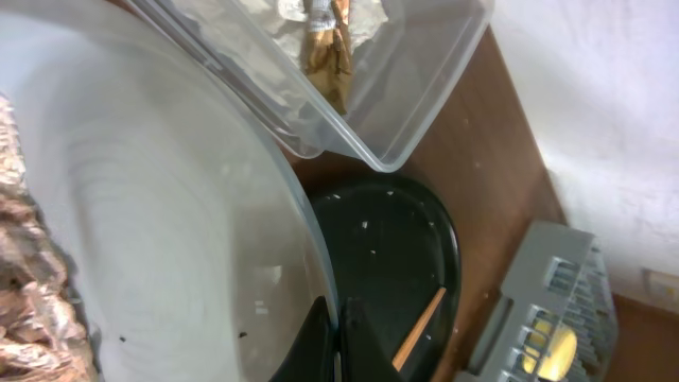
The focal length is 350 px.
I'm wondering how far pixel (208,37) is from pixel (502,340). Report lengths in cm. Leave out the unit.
60.9
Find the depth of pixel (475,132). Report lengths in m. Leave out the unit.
0.485
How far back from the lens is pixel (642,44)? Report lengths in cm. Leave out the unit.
38.3
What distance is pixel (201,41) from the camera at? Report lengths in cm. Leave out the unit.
23.6
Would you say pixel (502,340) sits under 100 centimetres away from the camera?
yes
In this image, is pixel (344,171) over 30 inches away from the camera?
no
